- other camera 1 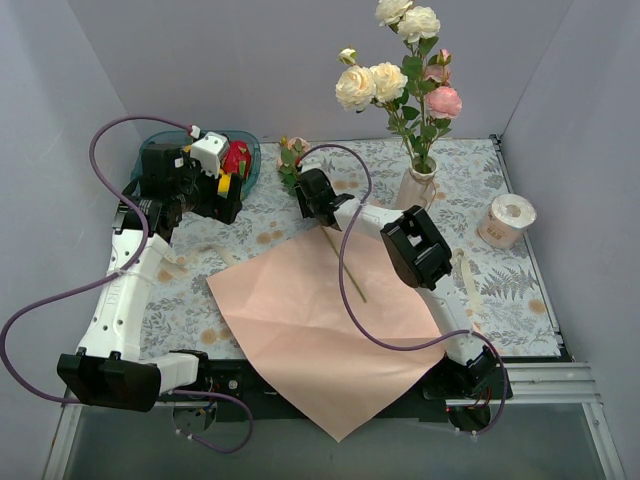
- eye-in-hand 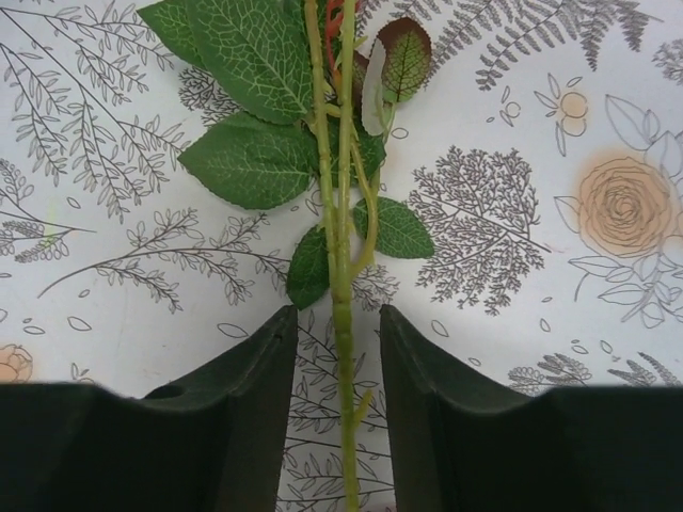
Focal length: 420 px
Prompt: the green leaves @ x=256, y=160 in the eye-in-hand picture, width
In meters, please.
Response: 0.034

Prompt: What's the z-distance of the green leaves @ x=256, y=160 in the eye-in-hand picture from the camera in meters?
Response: 0.137

